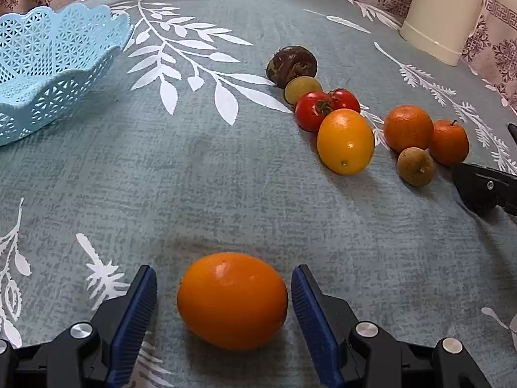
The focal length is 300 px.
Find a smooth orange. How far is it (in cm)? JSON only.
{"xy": [231, 299], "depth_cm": 9.7}
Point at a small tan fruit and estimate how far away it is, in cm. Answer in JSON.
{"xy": [414, 163], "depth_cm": 17.1}
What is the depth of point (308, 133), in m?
0.20
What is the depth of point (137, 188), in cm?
15.9
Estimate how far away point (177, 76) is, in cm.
24.0
